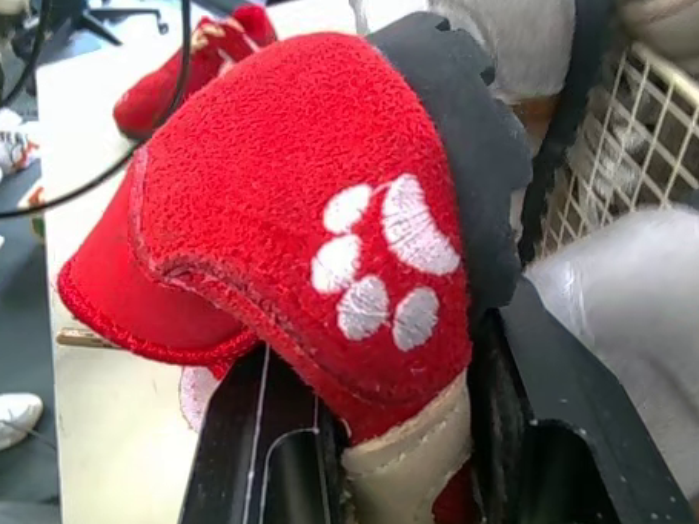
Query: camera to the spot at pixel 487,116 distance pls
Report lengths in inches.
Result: 2.8 inches
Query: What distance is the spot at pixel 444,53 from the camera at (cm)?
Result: 7.3 centimeters
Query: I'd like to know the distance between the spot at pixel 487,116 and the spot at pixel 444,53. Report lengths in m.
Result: 0.010 meters
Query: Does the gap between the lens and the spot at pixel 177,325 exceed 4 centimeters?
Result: yes
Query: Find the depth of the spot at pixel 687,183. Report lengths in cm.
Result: 15.9 centimeters
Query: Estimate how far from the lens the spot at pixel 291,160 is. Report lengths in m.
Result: 0.062 meters
